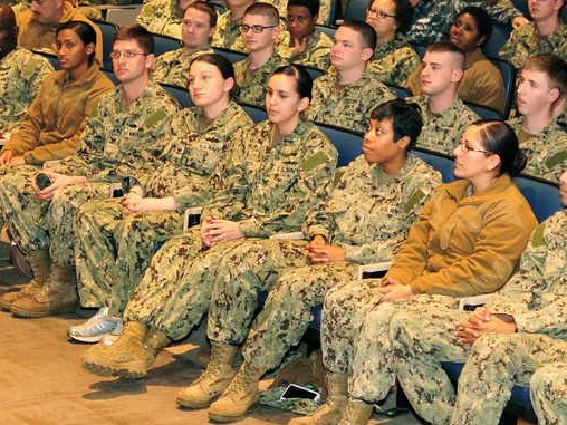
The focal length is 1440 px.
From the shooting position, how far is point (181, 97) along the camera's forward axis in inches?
241

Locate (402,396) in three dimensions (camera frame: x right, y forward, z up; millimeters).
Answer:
(404, 4980, -627)

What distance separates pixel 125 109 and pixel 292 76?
39.5 inches

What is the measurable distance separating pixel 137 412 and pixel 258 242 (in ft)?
2.32

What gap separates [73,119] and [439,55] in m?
1.72

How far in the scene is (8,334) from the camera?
552 centimetres

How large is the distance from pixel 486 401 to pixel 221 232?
135cm

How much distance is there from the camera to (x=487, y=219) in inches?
182

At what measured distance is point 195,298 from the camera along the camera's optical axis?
16.5 feet

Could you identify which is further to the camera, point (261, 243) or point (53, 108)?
point (53, 108)

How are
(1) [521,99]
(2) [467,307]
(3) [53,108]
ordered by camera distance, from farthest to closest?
1. (3) [53,108]
2. (1) [521,99]
3. (2) [467,307]

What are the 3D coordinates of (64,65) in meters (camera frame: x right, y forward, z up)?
(-0.96, 6.29, 0.65)

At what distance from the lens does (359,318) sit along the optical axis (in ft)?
14.8

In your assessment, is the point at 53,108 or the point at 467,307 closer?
the point at 467,307

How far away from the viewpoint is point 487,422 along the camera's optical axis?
412 centimetres

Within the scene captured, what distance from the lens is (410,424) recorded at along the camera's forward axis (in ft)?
16.0

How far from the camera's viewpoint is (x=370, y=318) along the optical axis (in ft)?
14.6

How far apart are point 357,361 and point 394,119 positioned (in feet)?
2.99

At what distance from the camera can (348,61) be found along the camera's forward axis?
19.7 ft

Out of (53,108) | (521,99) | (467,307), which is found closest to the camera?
(467,307)

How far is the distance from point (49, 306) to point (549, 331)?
2.28m

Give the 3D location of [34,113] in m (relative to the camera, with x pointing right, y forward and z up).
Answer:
(-1.11, 6.40, 0.44)

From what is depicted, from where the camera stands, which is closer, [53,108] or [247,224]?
[247,224]
